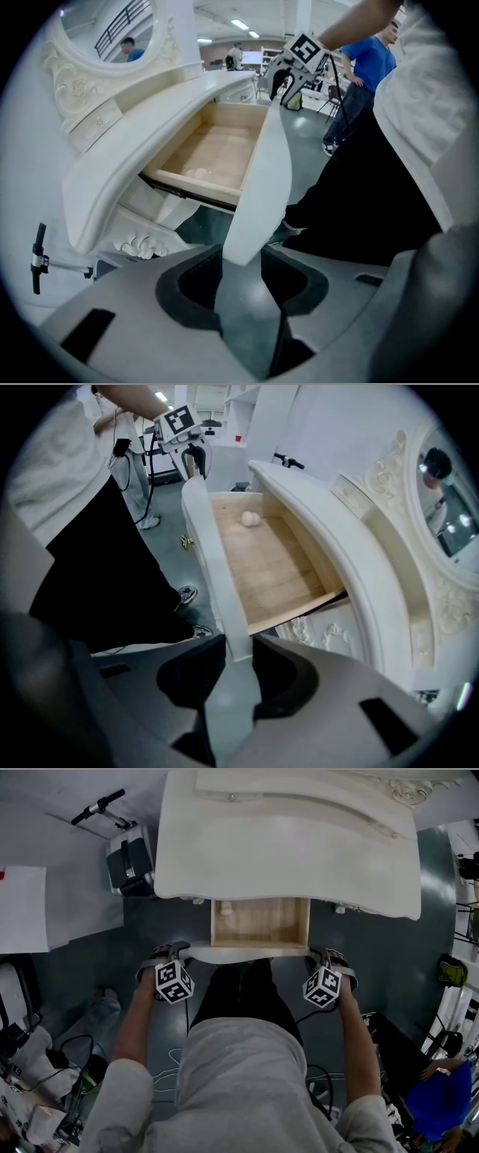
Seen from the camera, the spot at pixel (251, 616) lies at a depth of 21 cm.
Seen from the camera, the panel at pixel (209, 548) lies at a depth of 13 cm.
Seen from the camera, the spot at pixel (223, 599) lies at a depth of 12 cm.
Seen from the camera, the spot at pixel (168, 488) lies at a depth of 128 cm.
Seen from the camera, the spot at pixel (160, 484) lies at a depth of 132 cm.
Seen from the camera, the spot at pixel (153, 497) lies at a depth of 117 cm.
